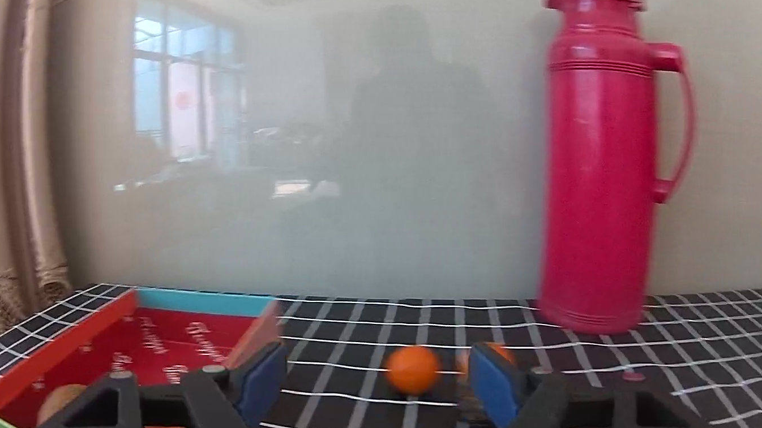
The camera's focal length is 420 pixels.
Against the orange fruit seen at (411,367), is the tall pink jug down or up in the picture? up
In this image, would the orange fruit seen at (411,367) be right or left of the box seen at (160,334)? right
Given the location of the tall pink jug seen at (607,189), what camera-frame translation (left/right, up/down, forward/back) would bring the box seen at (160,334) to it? right by 0.456 m / up by 0.149 m / back by 0.025 m
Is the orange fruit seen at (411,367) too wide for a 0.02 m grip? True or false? true
